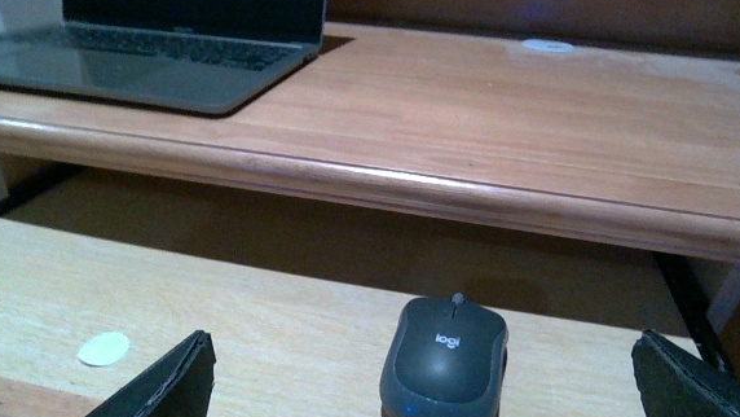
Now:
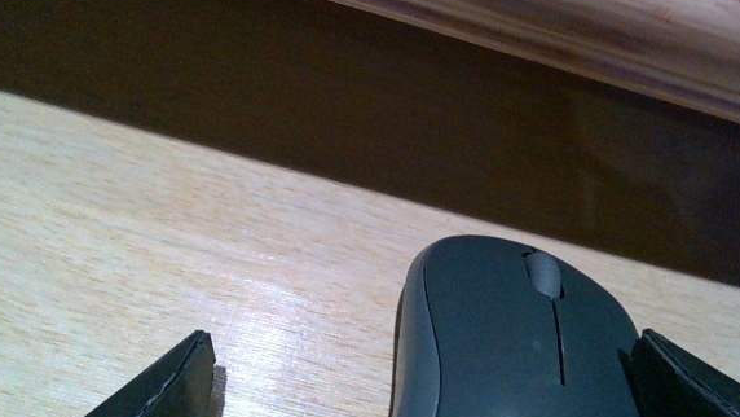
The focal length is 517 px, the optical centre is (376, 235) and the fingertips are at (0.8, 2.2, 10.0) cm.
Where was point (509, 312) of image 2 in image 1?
[437, 307]
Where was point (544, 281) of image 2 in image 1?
[455, 298]
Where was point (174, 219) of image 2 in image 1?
[301, 304]
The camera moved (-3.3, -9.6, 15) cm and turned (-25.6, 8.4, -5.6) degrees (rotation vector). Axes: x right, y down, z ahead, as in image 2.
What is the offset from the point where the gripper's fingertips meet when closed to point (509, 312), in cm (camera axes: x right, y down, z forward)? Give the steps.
Same point in image 1: (437, 307)
Lens distortion: small
Corrected for the turn = (437, 307) rotated by (25.6, -8.4, 5.6) degrees = (365, 73)
Shift in y = 73 − 312 = -239 px
Pixels from centre = 73 − 235 = -162 px
Depth = (focal length × move down − pixels from centre × move ahead) / shift = (517 × (-9.6) − (-162) × 15) / (-239) = (-4963.2 − (-2430)) / (-239) = -2533.2 / (-239) = 10.6 cm
Right of the camera = (x − centre x) × depth / focal length = (509 − 376) × 10.6 / 517 = 2.7 cm
Down from the camera = (y − centre y) × depth / focal length = (312 − 235) × 10.6 / 517 = 1.6 cm
Offset = (right, down, depth) − fingertips = (2.7, 1.6, 10.6) − (0.8, 2.2, 10.0) = (1.9, -0.6, 0.6) cm
Would closing now pinch that exact spot? maybe
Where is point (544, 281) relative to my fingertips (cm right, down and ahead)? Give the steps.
Same point in image 1: (455, 298)
Lens distortion: small
Corrected for the turn = (455, 298) rotated by (25.6, -8.4, 5.6) degrees = (384, 65)
Shift in y = 65 − 281 = -216 px
Pixels from centre = 65 − 235 = -170 px
Depth = (focal length × move down − pixels from centre × move ahead) / shift = (517 × (-9.6) − (-170) × 15) / (-216) = (-4963.2 − (-2550)) / (-216) = -2413.2 / (-216) = 11.2 cm
Right of the camera = (x − centre x) × depth / focal length = (544 − 376) × 11.2 / 517 = 3.6 cm
Down from the camera = (y − centre y) × depth / focal length = (281 − 235) × 11.2 / 517 = 1.0 cm
Offset = (right, down, depth) − fingertips = (3.6, 1.0, 11.2) − (0.8, 2.2, 10.0) = (2.8, -1.2, 1.2) cm
Would closing now pinch that exact spot? no
